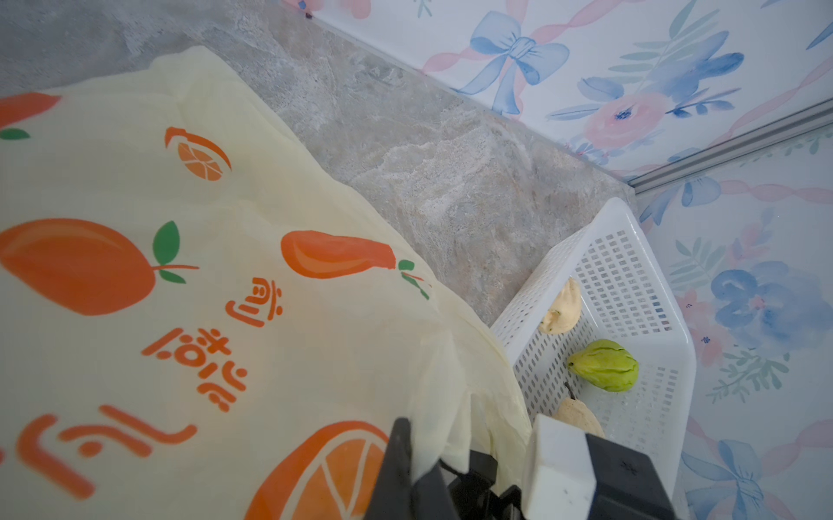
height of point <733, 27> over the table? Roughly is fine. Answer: approximately 217 mm
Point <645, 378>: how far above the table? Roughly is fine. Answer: approximately 55 mm
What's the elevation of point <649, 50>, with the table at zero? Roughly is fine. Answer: approximately 154 mm
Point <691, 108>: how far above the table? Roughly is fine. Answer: approximately 144 mm
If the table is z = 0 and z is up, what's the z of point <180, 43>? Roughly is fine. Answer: approximately 0 mm
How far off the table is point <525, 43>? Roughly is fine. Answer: approximately 80 mm
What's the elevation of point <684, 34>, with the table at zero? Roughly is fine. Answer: approximately 185 mm
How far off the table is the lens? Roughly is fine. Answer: approximately 269 mm
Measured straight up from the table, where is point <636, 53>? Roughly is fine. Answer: approximately 144 mm
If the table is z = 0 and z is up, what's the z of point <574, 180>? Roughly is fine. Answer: approximately 0 mm
